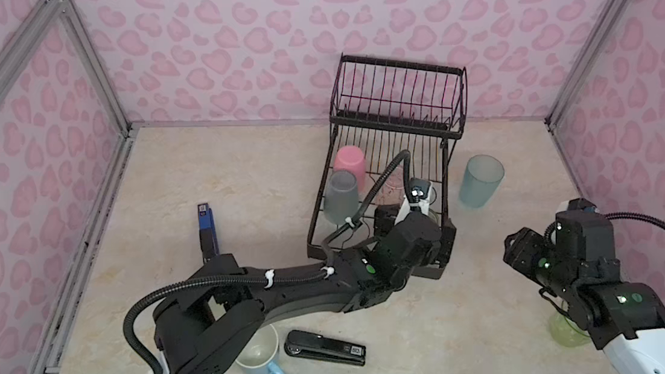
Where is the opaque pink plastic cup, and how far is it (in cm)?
(351, 158), 98.9 cm
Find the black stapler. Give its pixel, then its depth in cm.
(299, 342), 80.6 cm
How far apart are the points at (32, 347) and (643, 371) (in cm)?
100.2
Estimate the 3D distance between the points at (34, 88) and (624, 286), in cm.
104.2
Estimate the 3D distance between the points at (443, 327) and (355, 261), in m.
0.36
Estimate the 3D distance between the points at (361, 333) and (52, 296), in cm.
66.0
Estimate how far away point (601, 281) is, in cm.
56.6
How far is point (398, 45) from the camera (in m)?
1.08
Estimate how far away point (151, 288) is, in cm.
93.5
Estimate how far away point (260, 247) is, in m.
0.99
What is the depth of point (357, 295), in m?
0.61
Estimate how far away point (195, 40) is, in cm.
106.8
